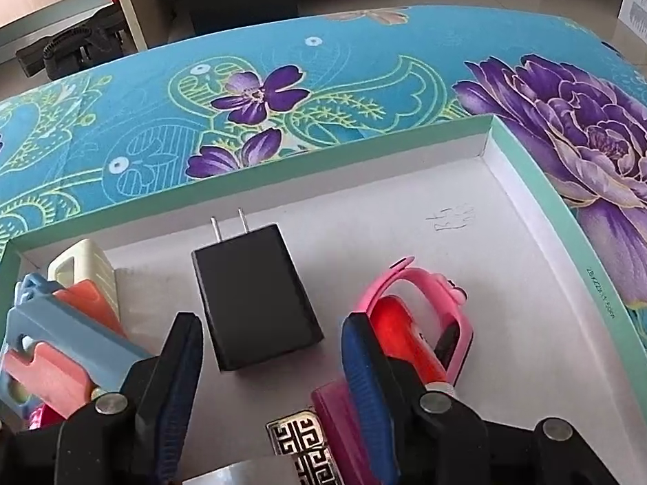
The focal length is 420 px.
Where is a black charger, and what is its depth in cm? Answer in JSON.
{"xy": [261, 316], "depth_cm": 16.1}
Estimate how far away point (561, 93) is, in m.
0.244
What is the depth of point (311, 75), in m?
0.291
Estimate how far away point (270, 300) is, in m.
0.165
